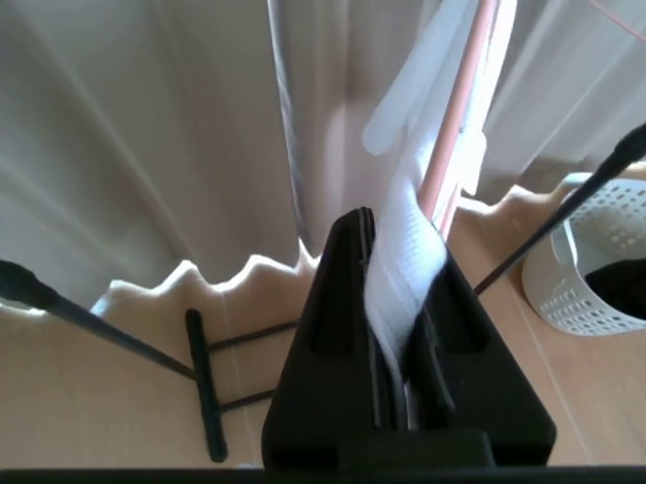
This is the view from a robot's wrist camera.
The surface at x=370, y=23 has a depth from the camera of 23 inches.
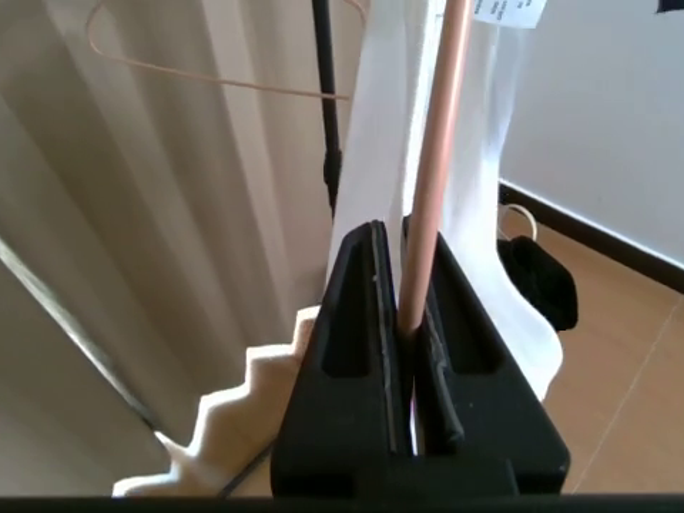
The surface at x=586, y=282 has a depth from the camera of 59 inches.
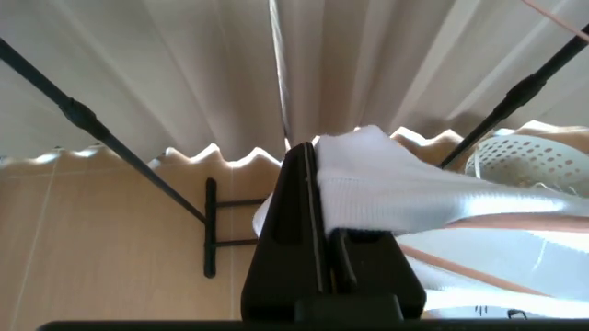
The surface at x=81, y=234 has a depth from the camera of 48 inches.
